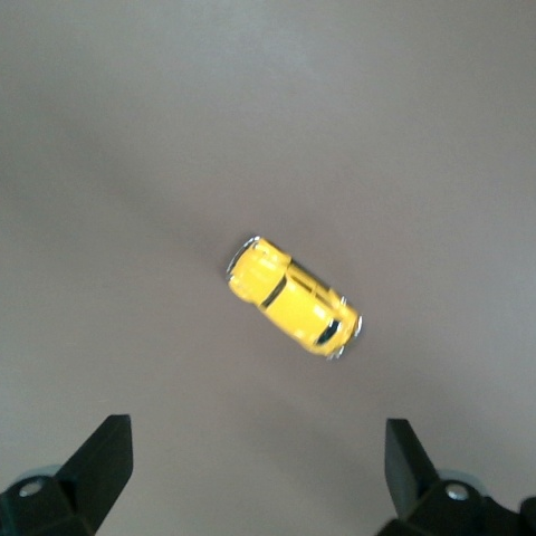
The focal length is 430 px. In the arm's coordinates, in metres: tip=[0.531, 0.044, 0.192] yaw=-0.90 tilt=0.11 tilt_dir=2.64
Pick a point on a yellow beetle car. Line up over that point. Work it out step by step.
Yellow beetle car: at (264, 276)
Where the gripper would land: (295, 319)
Gap right in the image: about -0.023 m
Gap up in the image: about 0.031 m
Image right, in the arm's axes = (cos(yaw), sin(yaw)) = (cos(-0.90), sin(-0.90)) = (0.622, -0.783)
Image up, in the arm's axes = (-sin(yaw), cos(yaw)) = (0.783, 0.622)
Move = gap right * image right + gap up * image up = -0.023 * (0.622, -0.783) + 0.031 * (0.783, 0.622) = (0.010, 0.037) m
New position = tip + move = (0.531, 0.044) + (0.010, 0.037) = (0.541, 0.081) m
Length of the move = sqrt(0.010^2 + 0.037^2) = 0.038 m
Lined up already (within 0.02 m)? 0.038 >= 0.02, so no
